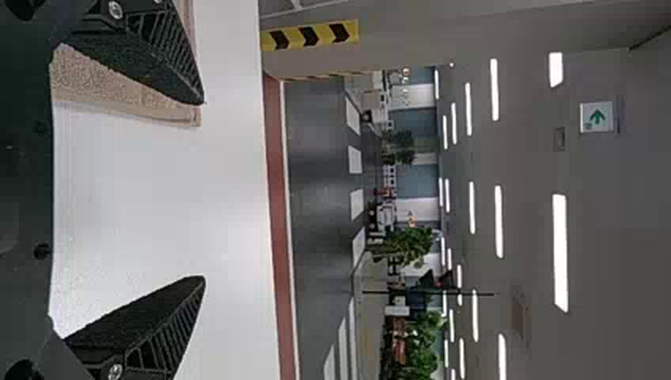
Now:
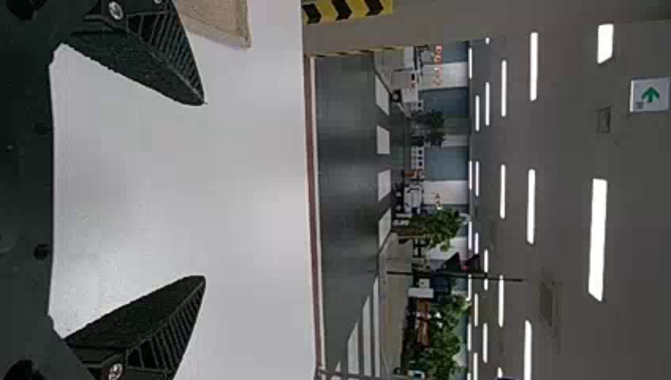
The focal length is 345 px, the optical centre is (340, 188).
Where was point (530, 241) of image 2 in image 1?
[500, 255]
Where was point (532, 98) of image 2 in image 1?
[494, 119]
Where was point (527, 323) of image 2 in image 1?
[501, 337]
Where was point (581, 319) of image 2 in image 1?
[550, 330]
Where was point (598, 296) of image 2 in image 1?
[564, 307]
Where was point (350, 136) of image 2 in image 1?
[322, 157]
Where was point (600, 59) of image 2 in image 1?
[552, 84]
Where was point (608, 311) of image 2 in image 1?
[574, 321]
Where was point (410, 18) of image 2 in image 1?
[376, 44]
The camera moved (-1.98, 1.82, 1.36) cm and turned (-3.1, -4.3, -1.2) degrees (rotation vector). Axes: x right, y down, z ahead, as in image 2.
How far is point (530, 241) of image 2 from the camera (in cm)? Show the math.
In image 1: (500, 255)
Lens distortion: small
Corrected for the turn = (500, 255) rotated by (3.1, 4.3, 1.2) degrees = (530, 242)
Shift in y = 242 - 241 = 1 px, too small to triangulate
Depth: about 600.9 cm
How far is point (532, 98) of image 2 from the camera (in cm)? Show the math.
In image 1: (494, 119)
Lens distortion: small
Corrected for the turn = (494, 119) rotated by (3.1, 4.3, 1.2) degrees = (530, 100)
Shift in x = 530 - 532 = -2 px, too small to triangulate
Depth: about 586.7 cm
